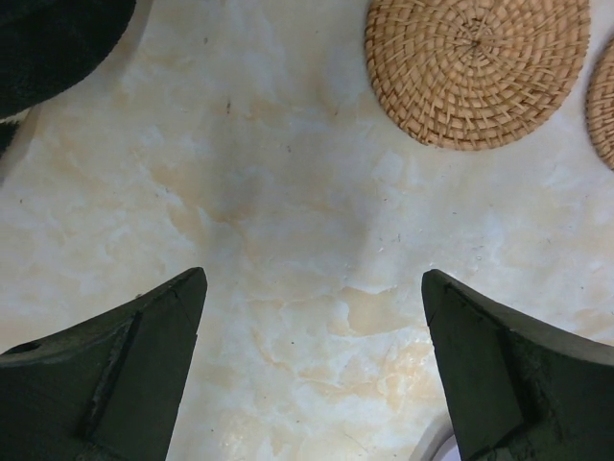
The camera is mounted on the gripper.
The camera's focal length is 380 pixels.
### distance from camera to the surface at 224,260? Answer in centimeters. Tell me briefly.
The surface at 224,260 sits 20.8 cm from the camera.

### how far away is the surface at 564,74 from the camera in this shot
Answer in centimeters. Answer in a sentence.
The distance between the camera and the surface at 564,74 comes out to 18.1 cm.

### How far apart, point to point, are the surface at 398,299 and the surface at 307,185? Answer in centimeters. Use a full sentence.
The real-world distance between the surface at 398,299 and the surface at 307,185 is approximately 8.0 cm.

### Need depth of the surface at 129,114 from the camera. Answer in centimeters. Tell me briefly.
The depth of the surface at 129,114 is 19.6 cm.

### Work out how far the surface at 518,123 is from the camera's viewpoint. Answer in centimeters. Use a full sentence.
The range from the camera to the surface at 518,123 is 18.5 cm.

### Which is nearest the camera out of the surface at 398,299 and the surface at 160,403? Use a full sentence.
In the comparison between the surface at 398,299 and the surface at 160,403, the closer to the camera is the surface at 160,403.

